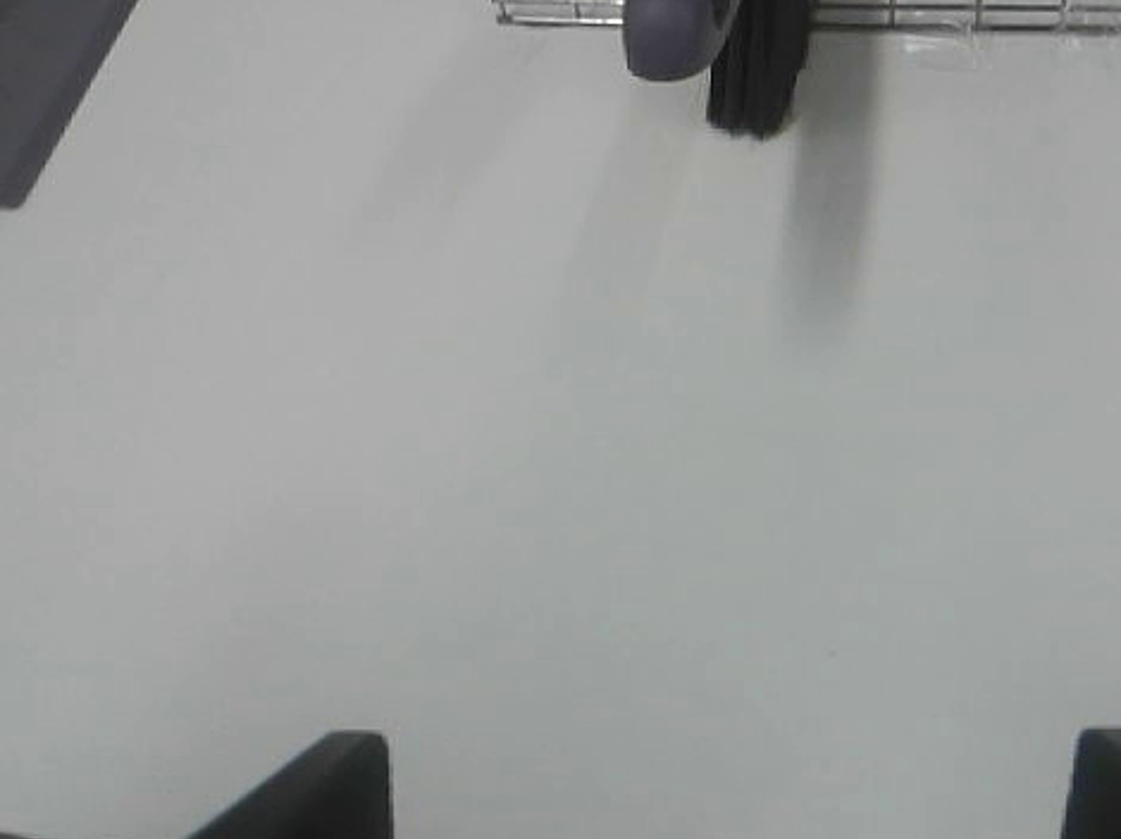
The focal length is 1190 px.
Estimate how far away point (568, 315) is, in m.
0.462
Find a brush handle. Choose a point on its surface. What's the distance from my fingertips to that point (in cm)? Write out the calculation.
Where the fingertips would meet: at (728, 814), depth ≈ 12.0 cm
Brush handle: at (680, 15), depth ≈ 33.5 cm
Ahead = object depth − fingertip depth = 33.5 − 12.0 = 21.5 cm
Right of the fingertips ≈ -1.3 cm
Down from the fingertips ≈ -16.8 cm
Straight-line distance = √(ahead² + right² + down²) = √(21.5² + (-1.3)² + (-16.8)²) = 27.3 cm
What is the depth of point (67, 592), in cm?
41.3
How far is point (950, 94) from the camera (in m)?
0.513
